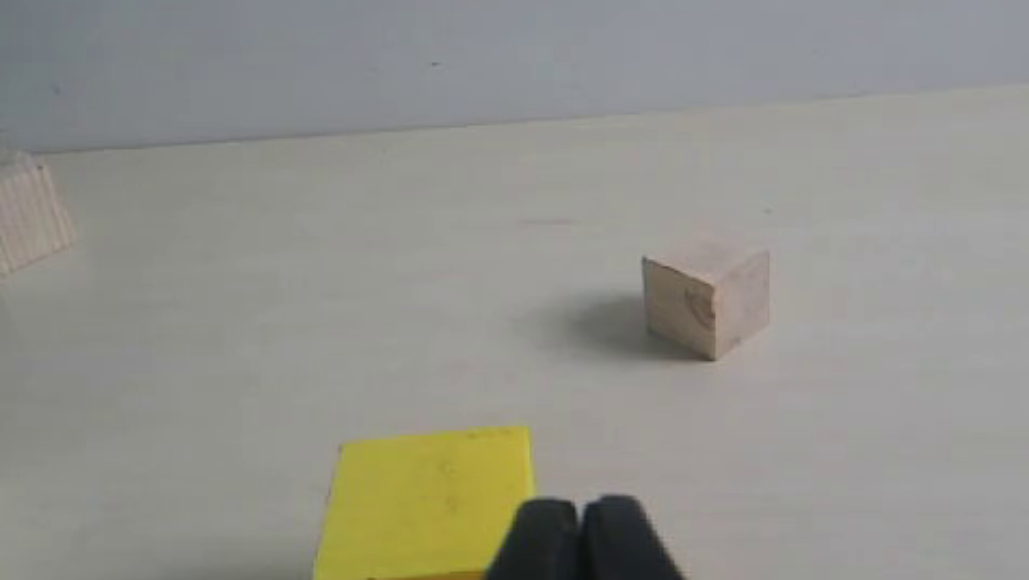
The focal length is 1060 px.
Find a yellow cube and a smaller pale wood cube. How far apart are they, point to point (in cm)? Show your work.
Yellow cube: at (424, 505), depth ≈ 31.1 cm
Smaller pale wood cube: at (703, 288), depth ≈ 43.9 cm
Gap in the image plane ≈ 11.6 cm
Depth gap = 43.9 - 31.1 = 12.8 cm
Straight-line distance = √(gap in the image plane² + depth gap²) = √(11.6² + 12.8²) = 17.3 cm
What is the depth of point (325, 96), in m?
0.695
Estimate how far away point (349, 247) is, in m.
0.573
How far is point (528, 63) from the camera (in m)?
0.675
